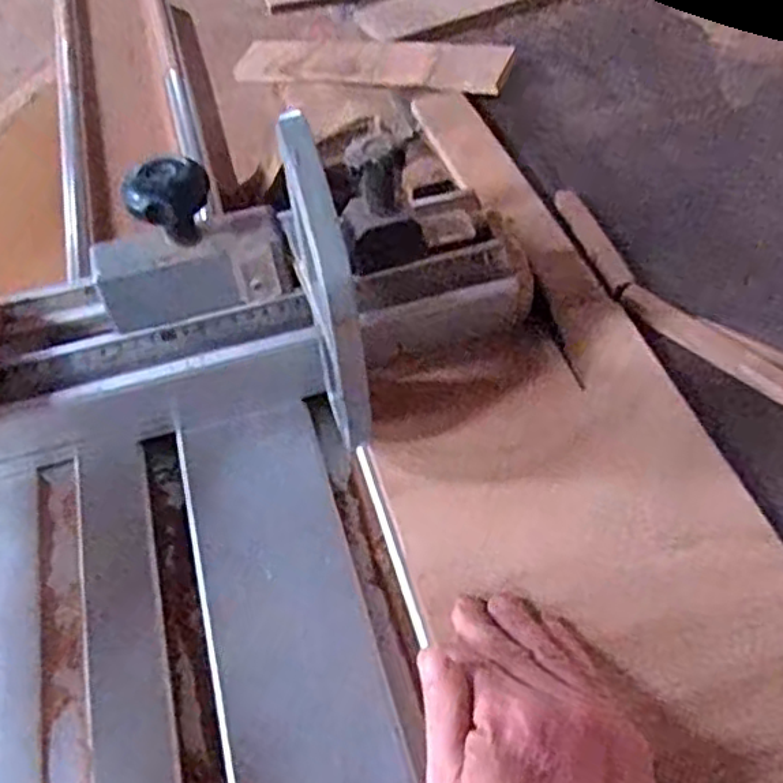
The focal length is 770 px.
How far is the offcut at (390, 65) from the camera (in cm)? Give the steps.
Edge pixels: (239, 59), (509, 70)
Physical size ≈ 26.8 cm
Size in the image = √((509 - 239)² + (70 - 59)²) = 270 px
Depth = focal length · physical size / size in the image = 770 · 26.8 / 270 = 76.4 cm
